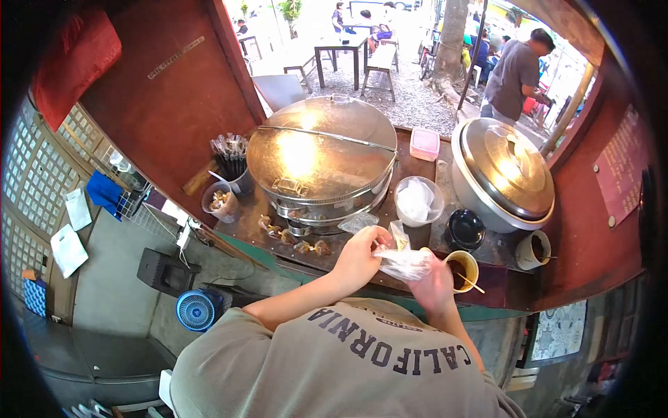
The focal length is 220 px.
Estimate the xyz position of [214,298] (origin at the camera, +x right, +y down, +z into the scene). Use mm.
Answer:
(-651, 437, 1005)

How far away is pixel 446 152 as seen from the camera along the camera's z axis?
71.2 centimetres

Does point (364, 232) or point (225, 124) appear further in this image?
point (225, 124)

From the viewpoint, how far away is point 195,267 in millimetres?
1640

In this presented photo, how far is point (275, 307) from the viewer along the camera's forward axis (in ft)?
1.13

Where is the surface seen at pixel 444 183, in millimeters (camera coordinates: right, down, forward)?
(380, -122, 650)

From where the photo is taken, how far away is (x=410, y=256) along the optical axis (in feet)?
1.20

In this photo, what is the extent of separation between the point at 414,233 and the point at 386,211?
0.359ft

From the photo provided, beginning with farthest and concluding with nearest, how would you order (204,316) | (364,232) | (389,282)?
(204,316) > (389,282) > (364,232)

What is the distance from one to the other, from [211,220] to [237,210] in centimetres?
9.7

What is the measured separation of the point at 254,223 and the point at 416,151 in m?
0.61

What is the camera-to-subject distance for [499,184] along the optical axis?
0.43 metres

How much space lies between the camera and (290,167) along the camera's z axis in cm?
120.4

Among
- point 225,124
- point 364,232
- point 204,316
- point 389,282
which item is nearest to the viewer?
point 364,232

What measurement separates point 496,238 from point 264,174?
72.7 centimetres

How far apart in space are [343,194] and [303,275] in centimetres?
30.0

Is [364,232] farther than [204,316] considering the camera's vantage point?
No

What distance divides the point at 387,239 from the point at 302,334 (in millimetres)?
237

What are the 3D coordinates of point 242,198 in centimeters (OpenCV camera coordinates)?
(-33.1, -7.9, 73.9)

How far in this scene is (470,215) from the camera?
52.3 cm

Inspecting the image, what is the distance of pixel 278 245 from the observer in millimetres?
632

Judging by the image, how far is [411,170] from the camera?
0.71 m
